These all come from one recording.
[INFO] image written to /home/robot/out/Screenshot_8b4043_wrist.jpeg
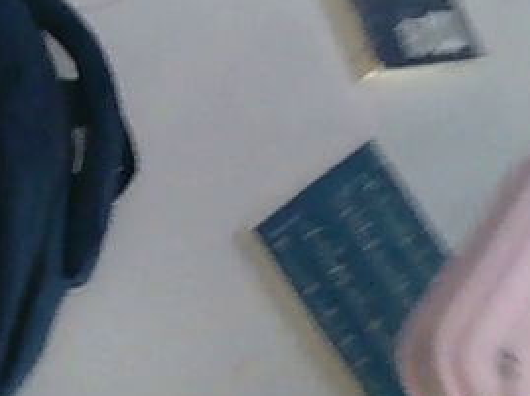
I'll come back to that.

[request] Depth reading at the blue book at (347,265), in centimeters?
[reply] about 45.3 centimetres
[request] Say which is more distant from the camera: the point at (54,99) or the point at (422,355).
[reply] the point at (54,99)
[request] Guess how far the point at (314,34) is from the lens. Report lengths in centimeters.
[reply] about 51.8 centimetres
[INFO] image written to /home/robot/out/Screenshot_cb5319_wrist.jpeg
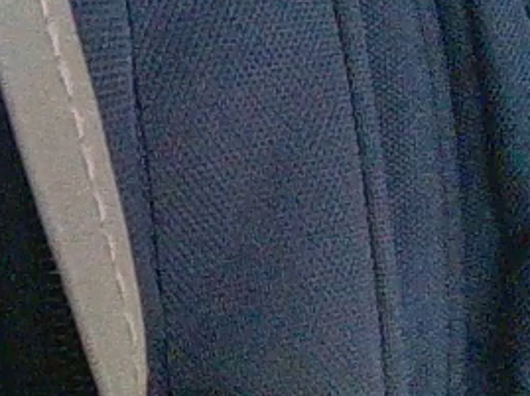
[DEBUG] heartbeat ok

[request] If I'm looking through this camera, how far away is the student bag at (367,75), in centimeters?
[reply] about 11.0 centimetres
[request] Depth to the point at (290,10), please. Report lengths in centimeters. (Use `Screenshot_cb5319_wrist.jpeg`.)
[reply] about 10.2 centimetres
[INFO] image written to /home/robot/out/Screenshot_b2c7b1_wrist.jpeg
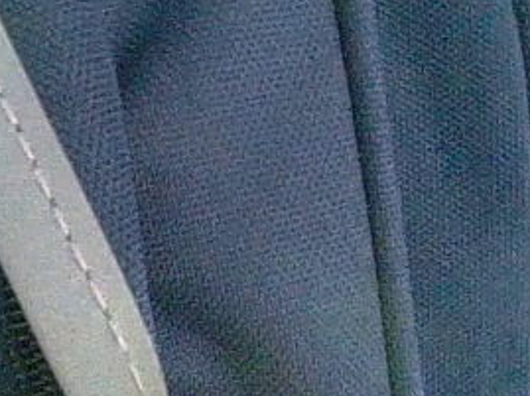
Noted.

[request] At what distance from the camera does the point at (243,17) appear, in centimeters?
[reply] about 10.3 centimetres
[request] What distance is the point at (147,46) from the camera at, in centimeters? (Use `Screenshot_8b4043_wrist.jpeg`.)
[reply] about 43.6 centimetres
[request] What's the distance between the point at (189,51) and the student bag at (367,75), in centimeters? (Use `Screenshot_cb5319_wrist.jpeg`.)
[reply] about 2.8 centimetres
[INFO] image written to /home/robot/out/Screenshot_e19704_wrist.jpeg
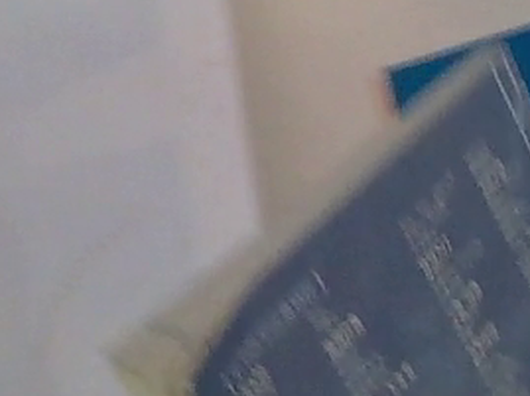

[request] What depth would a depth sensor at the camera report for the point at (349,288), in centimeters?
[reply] about 16.3 centimetres
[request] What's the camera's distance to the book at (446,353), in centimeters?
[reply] about 18.0 centimetres
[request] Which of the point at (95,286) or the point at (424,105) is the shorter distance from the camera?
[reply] the point at (424,105)
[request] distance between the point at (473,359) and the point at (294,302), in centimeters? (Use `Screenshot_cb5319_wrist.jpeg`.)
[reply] about 4.4 centimetres
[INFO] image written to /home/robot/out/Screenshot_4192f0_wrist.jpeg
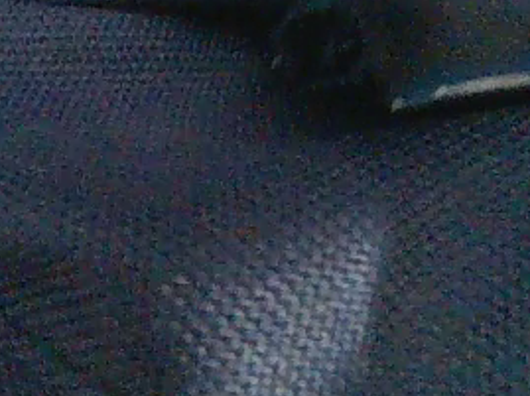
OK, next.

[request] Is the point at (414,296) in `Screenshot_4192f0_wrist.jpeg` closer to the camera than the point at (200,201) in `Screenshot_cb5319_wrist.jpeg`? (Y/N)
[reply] Y
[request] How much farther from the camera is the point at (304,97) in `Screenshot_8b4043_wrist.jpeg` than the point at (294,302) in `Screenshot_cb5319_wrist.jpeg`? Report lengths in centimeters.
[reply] 39.1 centimetres
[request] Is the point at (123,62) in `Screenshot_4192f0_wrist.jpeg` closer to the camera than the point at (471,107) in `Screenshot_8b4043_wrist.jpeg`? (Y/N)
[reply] Y
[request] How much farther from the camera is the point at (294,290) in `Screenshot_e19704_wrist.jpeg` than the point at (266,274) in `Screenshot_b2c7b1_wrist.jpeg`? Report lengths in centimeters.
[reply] 5.0 centimetres
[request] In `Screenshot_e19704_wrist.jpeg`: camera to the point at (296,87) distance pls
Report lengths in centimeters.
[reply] about 82.8 centimetres
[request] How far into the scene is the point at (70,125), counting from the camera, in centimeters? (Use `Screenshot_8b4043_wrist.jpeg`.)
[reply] about 31.5 centimetres
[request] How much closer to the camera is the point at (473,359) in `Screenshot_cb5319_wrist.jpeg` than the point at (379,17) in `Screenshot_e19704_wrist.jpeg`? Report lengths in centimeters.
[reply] 66.0 centimetres
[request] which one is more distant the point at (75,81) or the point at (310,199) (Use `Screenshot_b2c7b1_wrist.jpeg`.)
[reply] the point at (310,199)
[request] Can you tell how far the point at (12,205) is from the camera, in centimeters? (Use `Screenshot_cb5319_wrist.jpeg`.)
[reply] about 8.5 centimetres
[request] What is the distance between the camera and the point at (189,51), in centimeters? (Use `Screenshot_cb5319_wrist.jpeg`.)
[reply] about 9.5 centimetres
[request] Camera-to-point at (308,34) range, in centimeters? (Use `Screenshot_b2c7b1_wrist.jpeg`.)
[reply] about 10.8 centimetres
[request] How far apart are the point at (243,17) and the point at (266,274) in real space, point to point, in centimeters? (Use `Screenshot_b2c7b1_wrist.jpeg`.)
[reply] about 3.4 centimetres
